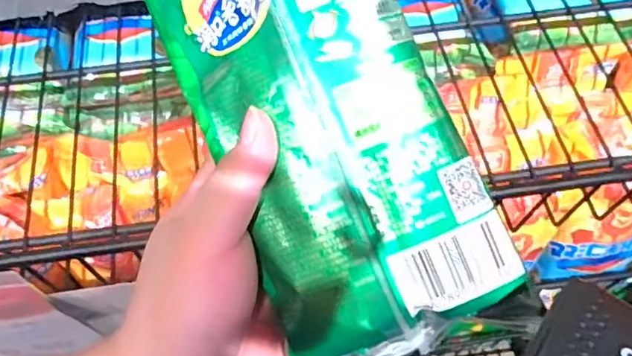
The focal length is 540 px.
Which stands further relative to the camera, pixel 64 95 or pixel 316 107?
pixel 64 95

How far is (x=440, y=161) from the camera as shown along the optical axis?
0.210m

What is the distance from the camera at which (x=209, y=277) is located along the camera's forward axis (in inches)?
7.81

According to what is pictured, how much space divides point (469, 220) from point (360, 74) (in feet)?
0.229

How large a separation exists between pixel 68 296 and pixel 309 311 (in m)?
0.182

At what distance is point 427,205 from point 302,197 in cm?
4.8

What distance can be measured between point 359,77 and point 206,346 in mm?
117

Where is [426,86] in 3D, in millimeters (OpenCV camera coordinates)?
(43, -36, 211)

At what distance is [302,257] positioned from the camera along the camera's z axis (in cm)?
21.3

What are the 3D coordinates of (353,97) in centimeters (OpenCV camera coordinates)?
(1.4, -3.1, 20.6)

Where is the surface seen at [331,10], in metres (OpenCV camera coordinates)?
(0.006, -0.066, 0.206)

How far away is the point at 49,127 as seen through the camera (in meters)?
0.482

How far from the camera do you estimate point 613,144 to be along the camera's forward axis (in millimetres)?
502

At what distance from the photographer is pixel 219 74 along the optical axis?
0.220 metres

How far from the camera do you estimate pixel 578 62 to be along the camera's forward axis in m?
0.529

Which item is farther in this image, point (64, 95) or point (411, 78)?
point (64, 95)

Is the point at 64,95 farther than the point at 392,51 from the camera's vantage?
Yes

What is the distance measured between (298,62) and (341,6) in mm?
28

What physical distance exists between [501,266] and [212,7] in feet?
0.501

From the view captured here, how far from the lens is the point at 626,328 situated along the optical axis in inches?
7.22

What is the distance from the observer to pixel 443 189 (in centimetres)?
20.9
